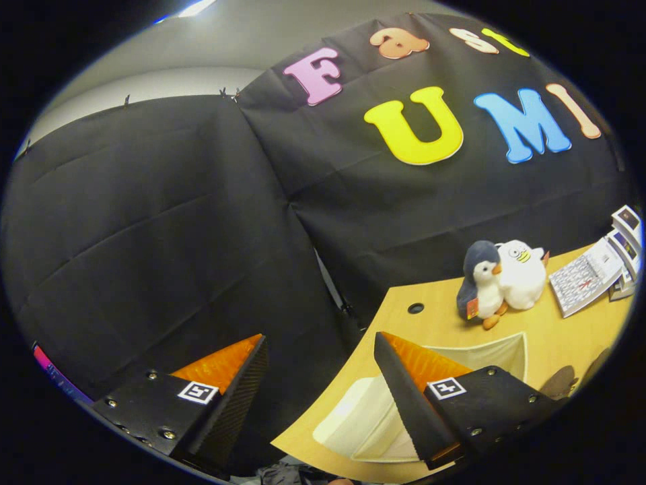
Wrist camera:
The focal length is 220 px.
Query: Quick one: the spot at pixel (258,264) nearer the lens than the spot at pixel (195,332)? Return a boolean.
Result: False
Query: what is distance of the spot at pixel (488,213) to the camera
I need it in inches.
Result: ~24.8 inches
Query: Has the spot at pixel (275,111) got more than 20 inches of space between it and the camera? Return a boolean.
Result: True
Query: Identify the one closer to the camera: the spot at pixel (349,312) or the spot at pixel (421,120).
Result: The spot at pixel (421,120)
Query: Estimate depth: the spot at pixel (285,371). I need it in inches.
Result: ~30.1 inches
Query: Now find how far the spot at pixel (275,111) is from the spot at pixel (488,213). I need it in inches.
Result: ~40.7 inches
